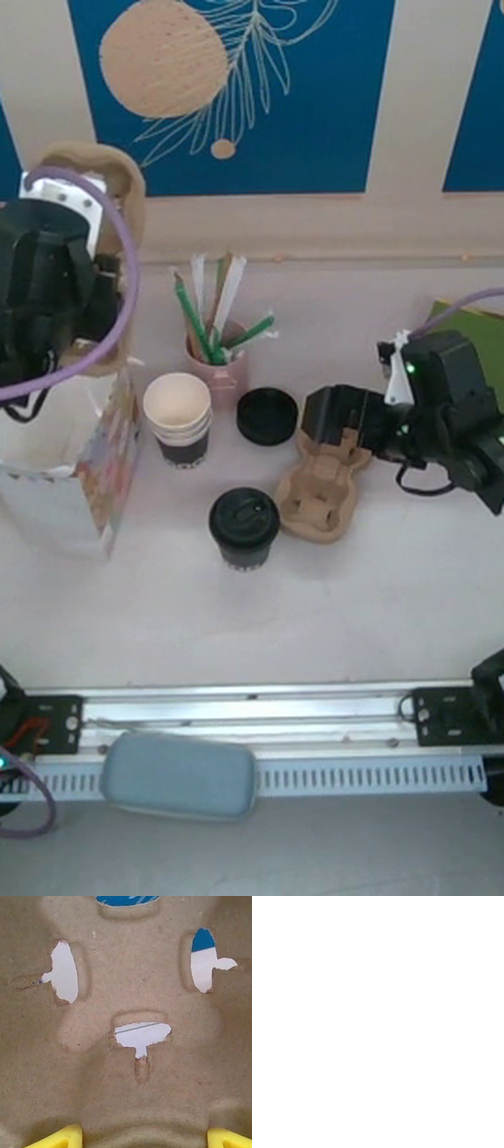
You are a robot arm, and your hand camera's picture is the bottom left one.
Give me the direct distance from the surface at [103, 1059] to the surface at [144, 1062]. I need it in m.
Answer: 0.014 m
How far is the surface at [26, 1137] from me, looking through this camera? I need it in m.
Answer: 0.090 m
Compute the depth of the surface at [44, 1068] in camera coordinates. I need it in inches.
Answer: 4.0 in
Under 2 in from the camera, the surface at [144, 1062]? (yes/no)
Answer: no
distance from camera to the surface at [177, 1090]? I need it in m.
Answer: 0.093 m
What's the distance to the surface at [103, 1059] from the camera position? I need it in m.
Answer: 0.108 m
